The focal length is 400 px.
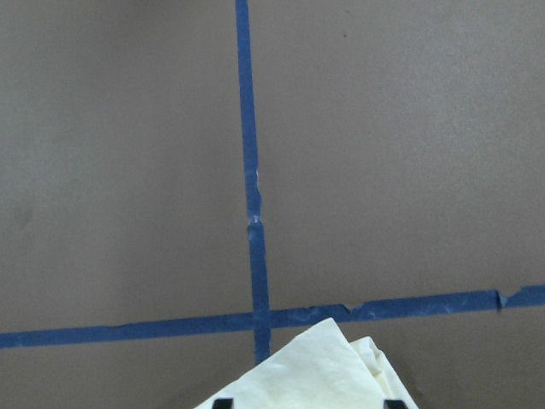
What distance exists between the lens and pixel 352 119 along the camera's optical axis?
0.255m

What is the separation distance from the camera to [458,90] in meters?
0.244

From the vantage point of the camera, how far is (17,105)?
1.099 feet

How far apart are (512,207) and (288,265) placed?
0.128m

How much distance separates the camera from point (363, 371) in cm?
19.0

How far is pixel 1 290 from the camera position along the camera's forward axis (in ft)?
0.915

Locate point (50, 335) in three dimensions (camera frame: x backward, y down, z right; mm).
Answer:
(-258, 85, -145)

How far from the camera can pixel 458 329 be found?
0.662ft

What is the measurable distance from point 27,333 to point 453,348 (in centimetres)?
26.2

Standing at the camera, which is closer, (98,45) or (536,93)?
(536,93)

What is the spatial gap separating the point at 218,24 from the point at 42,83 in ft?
0.525

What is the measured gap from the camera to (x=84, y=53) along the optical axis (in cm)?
33.5

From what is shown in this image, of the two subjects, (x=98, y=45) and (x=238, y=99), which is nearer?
(x=238, y=99)

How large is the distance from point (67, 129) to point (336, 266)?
0.235 meters

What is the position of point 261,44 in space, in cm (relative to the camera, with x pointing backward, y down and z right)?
(-29.2, -11.8, -0.8)

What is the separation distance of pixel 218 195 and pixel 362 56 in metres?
0.136

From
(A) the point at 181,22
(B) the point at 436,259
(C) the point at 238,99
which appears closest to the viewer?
(B) the point at 436,259

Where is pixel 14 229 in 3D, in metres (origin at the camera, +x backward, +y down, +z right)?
(-0.293, 0.018, -0.190)

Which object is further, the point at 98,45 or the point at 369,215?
the point at 98,45

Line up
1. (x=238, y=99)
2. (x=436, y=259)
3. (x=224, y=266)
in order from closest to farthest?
(x=436, y=259), (x=224, y=266), (x=238, y=99)

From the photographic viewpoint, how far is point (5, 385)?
10.01 inches

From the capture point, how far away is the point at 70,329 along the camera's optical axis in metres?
0.256
